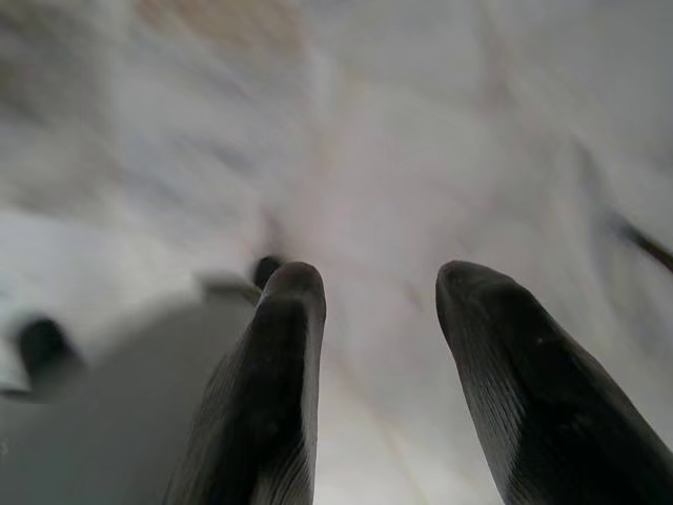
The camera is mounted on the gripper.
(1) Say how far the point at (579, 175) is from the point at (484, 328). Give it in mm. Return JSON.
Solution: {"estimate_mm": 930}
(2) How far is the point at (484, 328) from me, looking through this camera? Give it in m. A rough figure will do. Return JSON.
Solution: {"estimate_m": 0.07}
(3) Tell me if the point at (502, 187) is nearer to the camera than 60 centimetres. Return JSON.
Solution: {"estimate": false}
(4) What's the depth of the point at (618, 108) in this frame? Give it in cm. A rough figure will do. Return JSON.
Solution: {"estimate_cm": 88}
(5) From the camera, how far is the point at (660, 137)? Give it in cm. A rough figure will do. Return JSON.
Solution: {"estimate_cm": 89}
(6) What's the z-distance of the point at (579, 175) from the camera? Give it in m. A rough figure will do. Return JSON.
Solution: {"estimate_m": 0.86}
